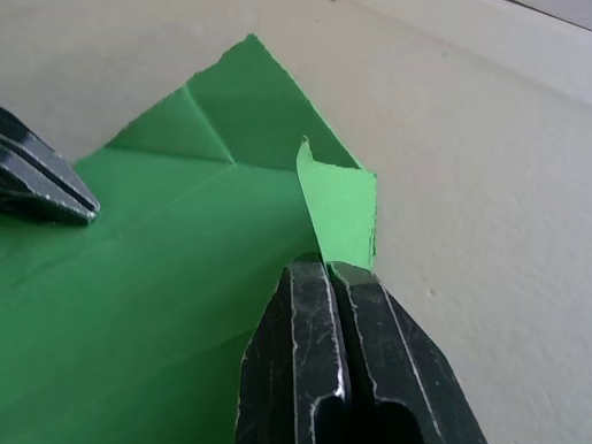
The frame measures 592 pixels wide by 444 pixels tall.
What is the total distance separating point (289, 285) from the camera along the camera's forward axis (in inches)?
3.04

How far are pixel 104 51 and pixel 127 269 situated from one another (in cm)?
11.5

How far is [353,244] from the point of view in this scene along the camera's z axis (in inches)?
4.21

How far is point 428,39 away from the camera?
0.204 m

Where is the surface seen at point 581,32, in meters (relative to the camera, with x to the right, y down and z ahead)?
(0.136, -0.090, 0.210)

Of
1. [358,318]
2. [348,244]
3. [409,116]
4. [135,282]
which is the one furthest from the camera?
[409,116]

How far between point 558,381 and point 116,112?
173 mm

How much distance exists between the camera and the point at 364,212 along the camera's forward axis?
0.114 metres

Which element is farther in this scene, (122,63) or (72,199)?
(122,63)

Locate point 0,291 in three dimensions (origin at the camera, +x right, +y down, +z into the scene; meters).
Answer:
(-0.090, 0.021, 0.135)

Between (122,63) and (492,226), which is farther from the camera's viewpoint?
(122,63)

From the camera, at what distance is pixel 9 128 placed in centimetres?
14.3

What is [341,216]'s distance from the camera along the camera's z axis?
0.359 ft

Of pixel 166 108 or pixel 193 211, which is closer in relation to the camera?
pixel 193 211

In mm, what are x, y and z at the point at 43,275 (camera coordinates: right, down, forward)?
(-79, 17, 139)

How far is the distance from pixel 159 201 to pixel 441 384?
0.366 ft

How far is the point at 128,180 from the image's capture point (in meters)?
0.156

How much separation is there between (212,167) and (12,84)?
10.4 centimetres

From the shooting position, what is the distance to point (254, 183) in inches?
5.81

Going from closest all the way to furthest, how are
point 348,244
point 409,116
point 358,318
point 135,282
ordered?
point 358,318, point 348,244, point 135,282, point 409,116

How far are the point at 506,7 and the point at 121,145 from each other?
0.195 meters

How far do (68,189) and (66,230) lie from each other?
0.014 m

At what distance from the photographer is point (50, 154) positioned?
14.5cm
